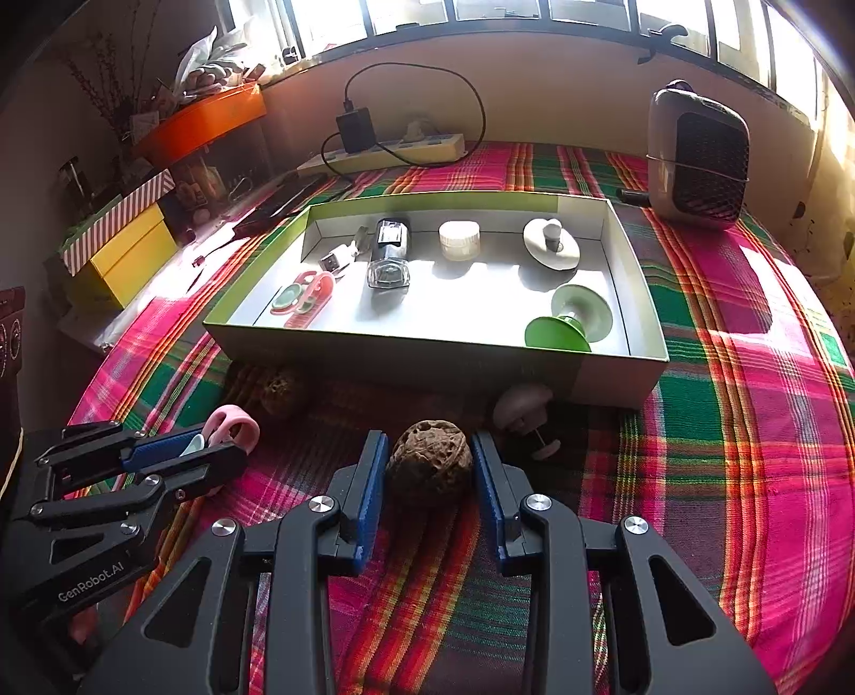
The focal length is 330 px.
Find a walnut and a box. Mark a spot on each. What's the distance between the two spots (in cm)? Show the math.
Walnut: at (428, 469), depth ≈ 10.1 cm
Box: at (449, 310), depth ≈ 18.7 cm
Difference across the image ≈ 6.4 cm
Depth difference = 18.7 - 10.1 = 8.6 cm
Straight-line distance = √(difference across the image² + depth difference²) = √(6.4² + 8.6²) = 10.7 cm
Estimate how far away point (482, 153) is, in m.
0.39
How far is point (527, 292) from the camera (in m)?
0.19
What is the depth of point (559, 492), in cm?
11.4
